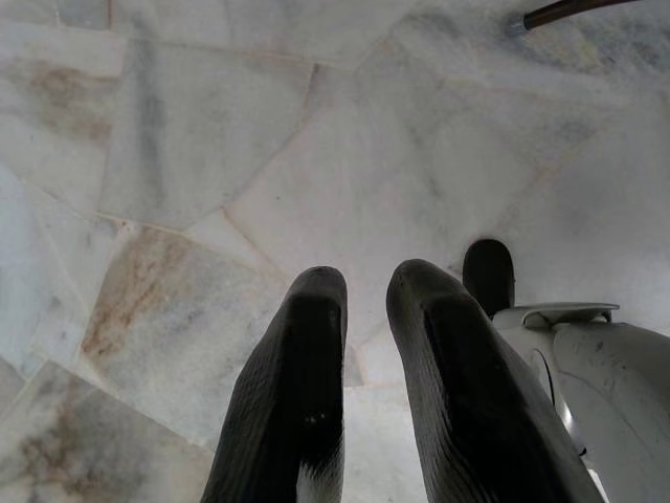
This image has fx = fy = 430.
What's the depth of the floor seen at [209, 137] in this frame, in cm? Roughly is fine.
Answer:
It's 71 cm away.
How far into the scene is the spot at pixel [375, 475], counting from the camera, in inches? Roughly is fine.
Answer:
Close to 27 in.
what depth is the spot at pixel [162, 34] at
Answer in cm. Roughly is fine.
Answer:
It's roughly 73 cm from the lens.
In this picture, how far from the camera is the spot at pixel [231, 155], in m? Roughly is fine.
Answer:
Estimated at 0.71 m.
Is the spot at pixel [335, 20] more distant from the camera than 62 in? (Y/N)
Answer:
N
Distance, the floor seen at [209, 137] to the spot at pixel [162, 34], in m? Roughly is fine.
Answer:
It comes to 0.20 m.
